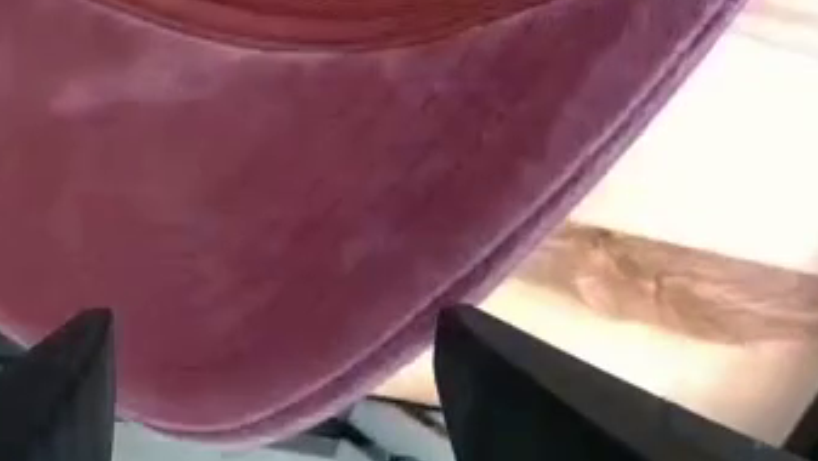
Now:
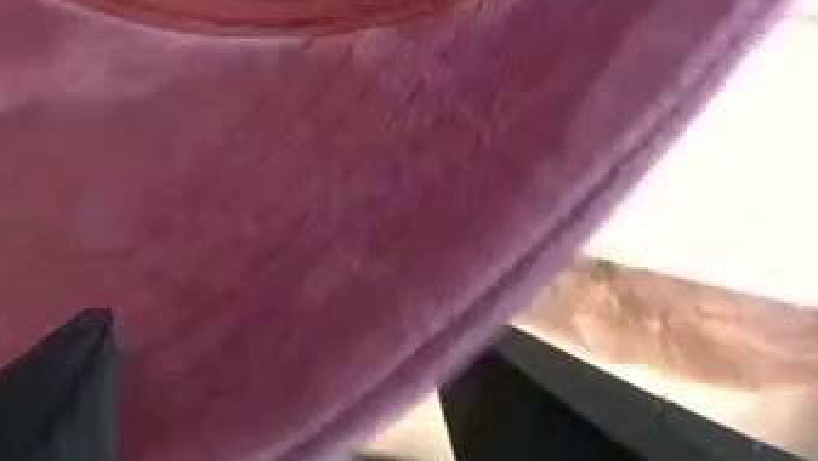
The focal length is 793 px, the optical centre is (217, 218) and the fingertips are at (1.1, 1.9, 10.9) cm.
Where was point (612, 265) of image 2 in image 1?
[610, 233]
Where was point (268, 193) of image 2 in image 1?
[308, 179]
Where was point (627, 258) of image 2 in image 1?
[623, 226]
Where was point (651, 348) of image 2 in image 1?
[647, 306]
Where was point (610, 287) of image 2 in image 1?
[608, 252]
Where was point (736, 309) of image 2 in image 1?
[724, 271]
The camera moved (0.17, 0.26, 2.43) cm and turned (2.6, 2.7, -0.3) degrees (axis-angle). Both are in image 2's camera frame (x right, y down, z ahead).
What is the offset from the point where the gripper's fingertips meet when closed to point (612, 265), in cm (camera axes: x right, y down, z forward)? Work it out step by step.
In image 1: (610, 233)
Lens distortion: small
With the camera's turn undone = (610, 233) rotated by (-2.6, -2.7, 0.3) degrees = (565, 270)
Shift in x = 565 − 612 = -47 px
Pixels from centre = 565 − 217 = 348 px
Depth = (focal length × move right − pixels from centre × move ahead) ÷ shift = (793 × 0.17 − 348 × 2.43) ÷ (-47) = (134.81 − 845.64) ÷ (-47) = -710.83 ÷ (-47) = 15.1 cm
Right of the camera = (x − centre x) × depth ÷ focal length = (612 − 217) × 15.1 ÷ 793 = 7.5 cm
Down from the camera = (y − centre y) × depth ÷ focal length = (265 − 218) × 15.1 ÷ 793 = 0.9 cm
Offset = (right, down, depth) − fingertips = (7.5, 0.9, 15.1) − (1.1, 1.9, 10.9) = (6.4, -1.0, 4.2) cm
Would the fingertips close on that exact spot? no
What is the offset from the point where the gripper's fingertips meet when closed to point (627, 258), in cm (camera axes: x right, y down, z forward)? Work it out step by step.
In image 1: (623, 226)
Lens distortion: small
With the camera's turn undone = (623, 226) rotated by (-2.6, -2.7, 0.3) degrees = (577, 263)
Shift in x = 577 − 627 = -50 px
Pixels from centre = 577 − 217 = 360 px
Depth = (focal length × move right − pixels from centre × move ahead) ÷ shift = (793 × 0.17 − 360 × 2.43) ÷ (-50) = (134.81 − 874.8) ÷ (-50) = -739.99 ÷ (-50) = 14.8 cm
Right of the camera = (x − centre x) × depth ÷ focal length = (627 − 217) × 14.8 ÷ 793 = 7.7 cm
Down from the camera = (y − centre y) × depth ÷ focal length = (258 − 218) × 14.8 ÷ 793 = 0.7 cm
Offset = (right, down, depth) − fingertips = (7.7, 0.7, 14.8) − (1.1, 1.9, 10.9) = (6.6, -1.2, 3.9) cm
Would the fingertips close on that exact spot? no
